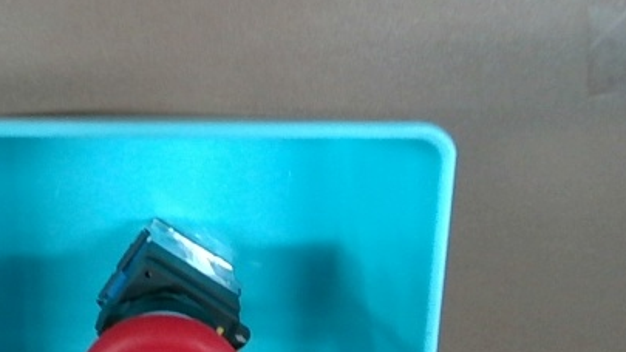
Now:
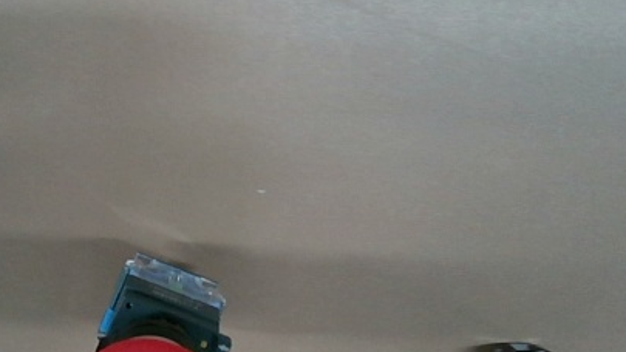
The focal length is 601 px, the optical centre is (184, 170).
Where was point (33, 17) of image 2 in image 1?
out of view
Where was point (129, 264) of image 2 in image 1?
moved
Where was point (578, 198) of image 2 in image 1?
out of view
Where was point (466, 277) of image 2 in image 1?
out of view
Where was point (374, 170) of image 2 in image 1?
out of view
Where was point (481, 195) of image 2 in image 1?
out of view
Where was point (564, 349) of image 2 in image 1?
out of view
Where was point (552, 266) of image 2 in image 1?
out of view
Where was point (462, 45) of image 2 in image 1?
out of view
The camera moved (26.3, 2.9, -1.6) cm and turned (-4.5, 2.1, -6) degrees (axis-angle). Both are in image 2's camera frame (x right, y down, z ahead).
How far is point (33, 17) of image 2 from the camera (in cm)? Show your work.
In image 1: out of view, so can't triangulate
Estimated depth ≈ 21.4 cm
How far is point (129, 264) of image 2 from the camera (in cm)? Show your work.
In image 1: it moved, so can't triangulate
Estimated depth ≈ 21.6 cm
